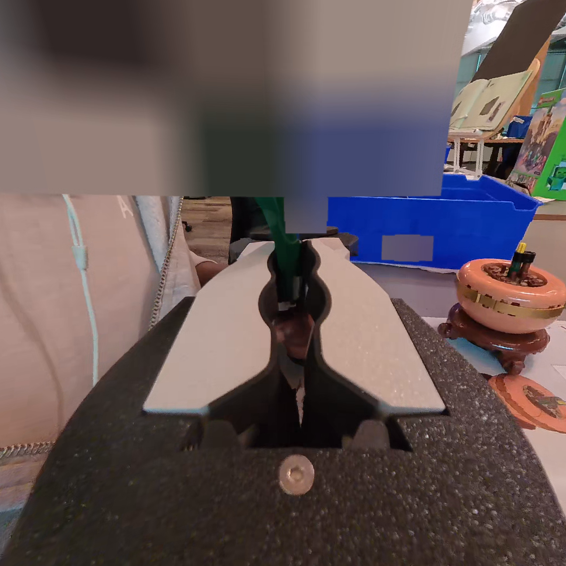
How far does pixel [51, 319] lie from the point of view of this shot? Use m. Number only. 0.145
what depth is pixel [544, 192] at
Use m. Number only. 0.744
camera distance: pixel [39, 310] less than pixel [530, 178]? Yes
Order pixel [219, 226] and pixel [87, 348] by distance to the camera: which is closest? pixel [87, 348]
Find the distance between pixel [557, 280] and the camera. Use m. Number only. 0.238
